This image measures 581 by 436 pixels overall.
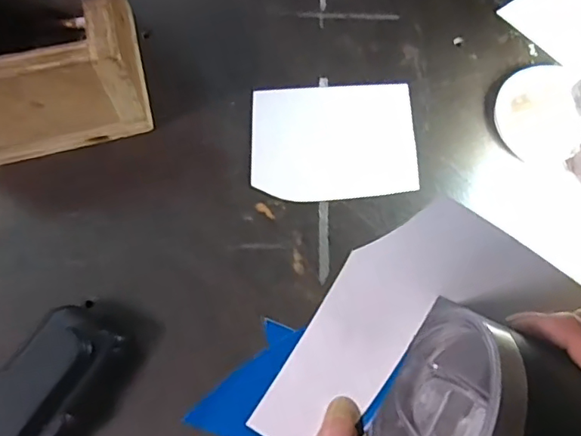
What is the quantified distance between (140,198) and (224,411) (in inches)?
6.78

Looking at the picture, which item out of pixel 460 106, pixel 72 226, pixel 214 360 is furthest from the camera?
pixel 460 106

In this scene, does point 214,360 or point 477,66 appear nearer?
point 214,360

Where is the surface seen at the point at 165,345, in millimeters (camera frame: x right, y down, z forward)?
(-71, 73, 321)

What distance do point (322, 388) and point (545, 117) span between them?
0.895 ft

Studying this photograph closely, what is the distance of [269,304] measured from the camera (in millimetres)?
334

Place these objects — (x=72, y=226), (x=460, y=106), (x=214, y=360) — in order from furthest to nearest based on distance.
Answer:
(x=460, y=106) → (x=72, y=226) → (x=214, y=360)

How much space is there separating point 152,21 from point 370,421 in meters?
0.349

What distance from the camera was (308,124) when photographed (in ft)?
1.268

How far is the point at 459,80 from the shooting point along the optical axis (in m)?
0.400

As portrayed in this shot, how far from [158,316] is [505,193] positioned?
0.241 metres

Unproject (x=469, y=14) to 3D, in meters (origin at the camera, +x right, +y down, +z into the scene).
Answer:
(0.150, -0.171, 0.428)

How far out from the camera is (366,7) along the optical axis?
436mm

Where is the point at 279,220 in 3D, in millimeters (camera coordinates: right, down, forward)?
(-6, 1, 355)

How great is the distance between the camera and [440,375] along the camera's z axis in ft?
0.714

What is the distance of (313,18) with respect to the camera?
1.404 ft

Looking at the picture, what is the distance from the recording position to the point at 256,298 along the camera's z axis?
1.099 feet

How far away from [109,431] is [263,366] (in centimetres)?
11.7

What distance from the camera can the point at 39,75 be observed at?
318 millimetres

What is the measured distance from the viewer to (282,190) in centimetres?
36.3

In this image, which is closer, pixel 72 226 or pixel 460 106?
pixel 72 226

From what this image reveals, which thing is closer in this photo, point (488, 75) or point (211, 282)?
point (211, 282)

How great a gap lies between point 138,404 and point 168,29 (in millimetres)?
282
